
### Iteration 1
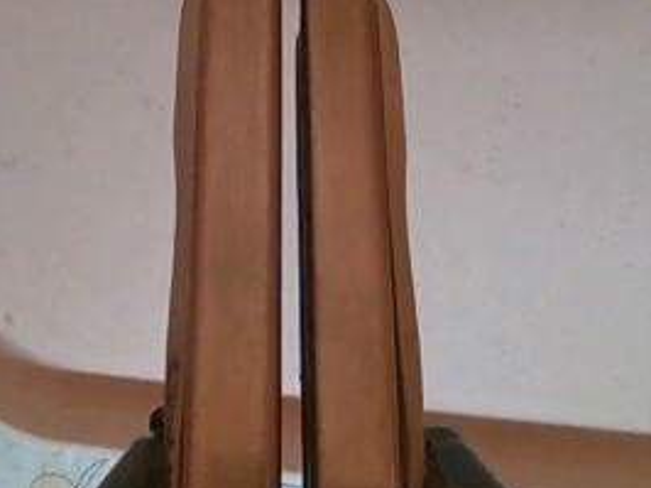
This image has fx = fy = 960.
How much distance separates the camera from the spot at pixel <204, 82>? 8.6 cm.
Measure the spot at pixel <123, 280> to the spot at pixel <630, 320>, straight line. 9.7 cm.
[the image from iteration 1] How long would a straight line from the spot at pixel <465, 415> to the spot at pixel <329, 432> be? 11.2 cm.

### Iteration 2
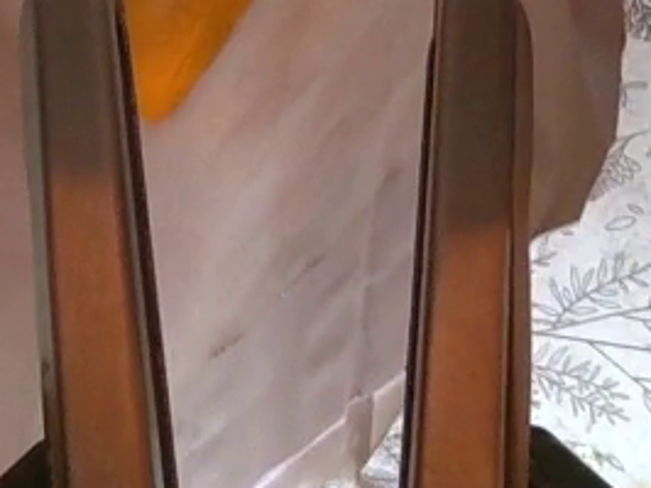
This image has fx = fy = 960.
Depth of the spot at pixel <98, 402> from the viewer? 7.5 cm.
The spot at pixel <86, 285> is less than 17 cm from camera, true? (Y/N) Y.
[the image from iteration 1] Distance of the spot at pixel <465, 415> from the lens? 18.9 cm.
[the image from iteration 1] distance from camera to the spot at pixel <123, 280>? 19.1 cm.
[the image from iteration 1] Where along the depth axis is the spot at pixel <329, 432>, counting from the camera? 8.1 cm.
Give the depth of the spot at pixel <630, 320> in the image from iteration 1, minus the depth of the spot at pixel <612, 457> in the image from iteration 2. -12.3 cm.
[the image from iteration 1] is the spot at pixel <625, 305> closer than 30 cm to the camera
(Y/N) Y.
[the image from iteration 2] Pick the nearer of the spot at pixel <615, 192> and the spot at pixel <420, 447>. The spot at pixel <420, 447>.
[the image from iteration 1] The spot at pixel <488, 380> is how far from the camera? 18.6 cm.
